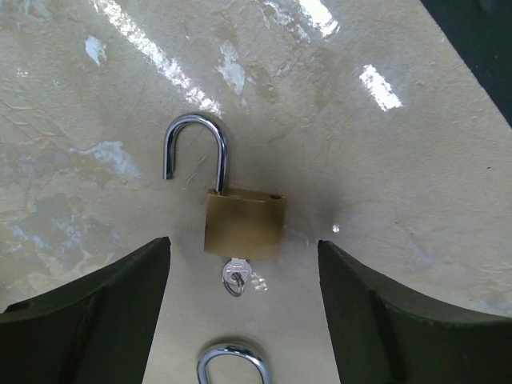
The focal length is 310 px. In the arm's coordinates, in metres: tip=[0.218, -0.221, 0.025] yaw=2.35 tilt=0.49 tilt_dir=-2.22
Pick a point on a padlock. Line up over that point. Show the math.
Padlock: at (244, 226)
Going straight down, the gripper lands at: (243, 245)
Gap right in the picture ≈ 0.001 m
Gap up in the picture ≈ 0.011 m
Picture right, in the arm's axes = (cos(yaw), sin(yaw)) = (cos(2.35), sin(2.35)) = (-0.703, 0.711)
Picture up, in the arm's axes = (-sin(yaw), cos(yaw)) = (-0.711, -0.703)
Move = gap right × picture right + gap up × picture up = 0.001 × (-0.703, 0.711) + 0.011 × (-0.711, -0.703) = (-0.009, -0.007) m
Target = tip + move = (0.218, -0.221) + (-0.009, -0.007) = (0.209, -0.228) m
Distance to move = √((-0.009)² + (-0.007)²) = 0.011 m
Lined up already (within 0.02 m)? 0.011 < 0.02, so yes
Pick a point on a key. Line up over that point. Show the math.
Key: at (234, 276)
Going straight down, the gripper lands at: (243, 245)
Gap right in the picture ≈ -0.005 m
Gap up in the picture ≈ -0.025 m
Picture right, in the arm's axes = (cos(yaw), sin(yaw)) = (cos(2.35), sin(2.35)) = (-0.703, 0.711)
Picture up, in the arm's axes = (-sin(yaw), cos(yaw)) = (-0.711, -0.703)
Move = gap right × picture right + gap up × picture up = -0.005 × (-0.703, 0.711) + (-0.025) × (-0.711, -0.703) = (0.021, 0.014) m
Target = tip + move = (0.218, -0.221) + (0.021, 0.014) = (0.239, -0.207) m
Distance to move = √(0.021² + 0.014²) = 0.025 m
Lined up already (within 0.02 m)? 0.025 ≥ 0.02, so no
